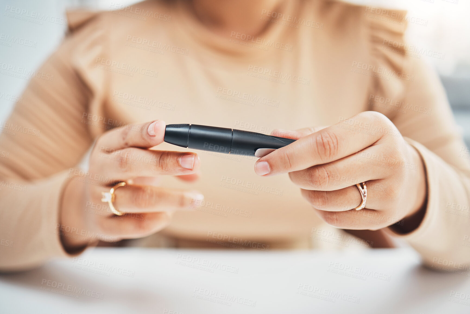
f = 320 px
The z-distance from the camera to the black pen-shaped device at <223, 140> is 7.4 in.
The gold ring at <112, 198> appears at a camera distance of 8.9 in.
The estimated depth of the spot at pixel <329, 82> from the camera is 13.2 in.
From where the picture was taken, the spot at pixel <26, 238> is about 10.3 in away.
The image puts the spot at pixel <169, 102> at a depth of 12.7 in.
